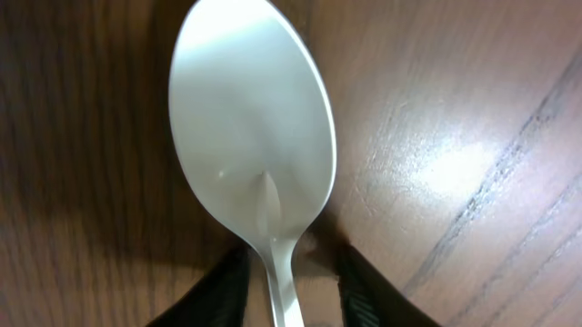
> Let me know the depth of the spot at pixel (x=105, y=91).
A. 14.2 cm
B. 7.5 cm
B
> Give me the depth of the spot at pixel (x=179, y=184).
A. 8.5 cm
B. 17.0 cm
A
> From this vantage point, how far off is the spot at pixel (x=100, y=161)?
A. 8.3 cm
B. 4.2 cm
A
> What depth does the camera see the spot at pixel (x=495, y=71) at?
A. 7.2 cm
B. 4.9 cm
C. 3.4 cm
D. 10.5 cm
A
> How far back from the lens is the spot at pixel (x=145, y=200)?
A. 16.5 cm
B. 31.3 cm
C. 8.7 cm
C
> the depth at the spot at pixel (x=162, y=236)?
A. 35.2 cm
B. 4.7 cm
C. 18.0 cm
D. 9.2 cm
D
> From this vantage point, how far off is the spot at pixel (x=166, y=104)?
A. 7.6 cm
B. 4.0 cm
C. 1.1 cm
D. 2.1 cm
A
